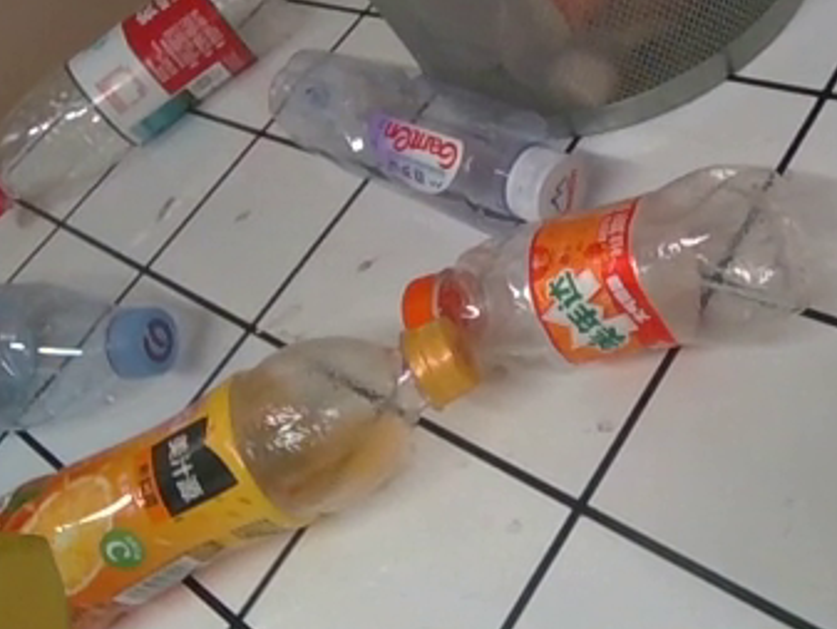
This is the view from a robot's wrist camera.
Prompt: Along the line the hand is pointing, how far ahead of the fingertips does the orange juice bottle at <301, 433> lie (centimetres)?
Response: roughly 20.6 centimetres

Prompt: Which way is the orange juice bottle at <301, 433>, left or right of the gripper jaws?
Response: left

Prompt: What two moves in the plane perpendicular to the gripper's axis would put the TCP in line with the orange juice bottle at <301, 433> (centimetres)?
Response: left by 7.9 centimetres; down by 14.9 centimetres

